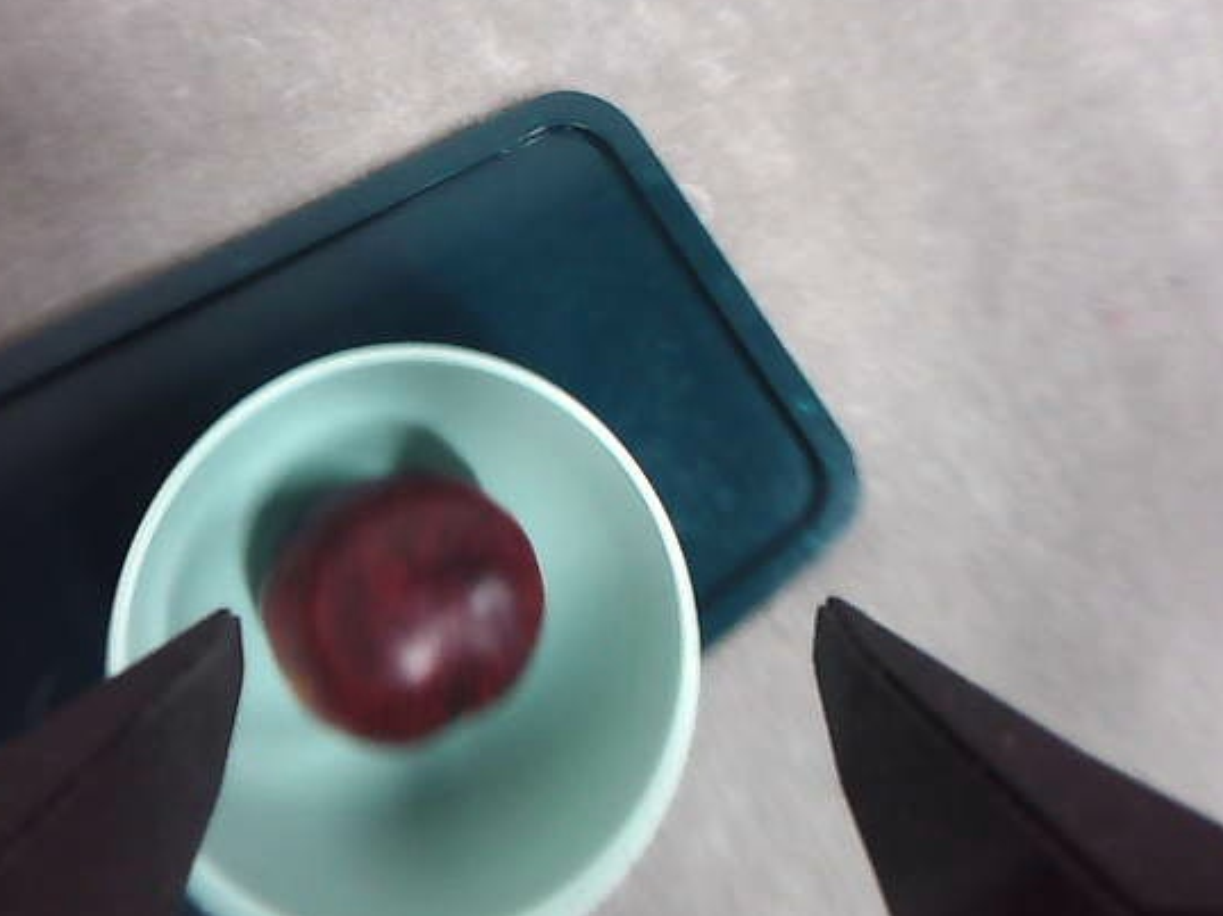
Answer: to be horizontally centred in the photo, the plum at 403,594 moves right.
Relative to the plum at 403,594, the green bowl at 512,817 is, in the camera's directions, 2.3 centimetres to the right, 5.2 centimetres down and 1.1 centimetres forward.
